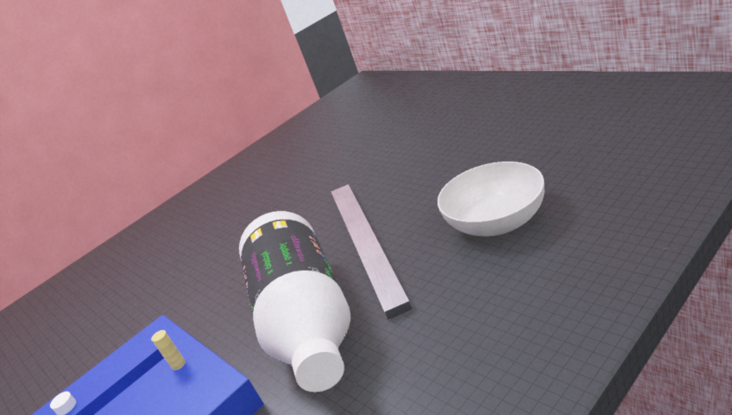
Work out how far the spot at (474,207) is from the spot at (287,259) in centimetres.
17
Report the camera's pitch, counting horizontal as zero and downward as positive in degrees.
29
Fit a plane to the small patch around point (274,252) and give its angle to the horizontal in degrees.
1
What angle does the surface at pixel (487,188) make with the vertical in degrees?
43
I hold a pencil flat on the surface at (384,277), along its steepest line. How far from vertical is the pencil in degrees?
90
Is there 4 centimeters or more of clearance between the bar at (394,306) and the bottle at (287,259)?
no
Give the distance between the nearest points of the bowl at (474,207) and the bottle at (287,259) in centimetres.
10
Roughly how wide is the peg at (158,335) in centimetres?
1
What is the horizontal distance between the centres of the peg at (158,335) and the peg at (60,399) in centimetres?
9
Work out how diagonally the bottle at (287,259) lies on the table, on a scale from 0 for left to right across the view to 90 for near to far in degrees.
73
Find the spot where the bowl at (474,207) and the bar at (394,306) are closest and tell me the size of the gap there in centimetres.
6
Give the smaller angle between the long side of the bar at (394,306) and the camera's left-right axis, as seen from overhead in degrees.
76
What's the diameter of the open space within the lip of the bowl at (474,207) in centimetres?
8
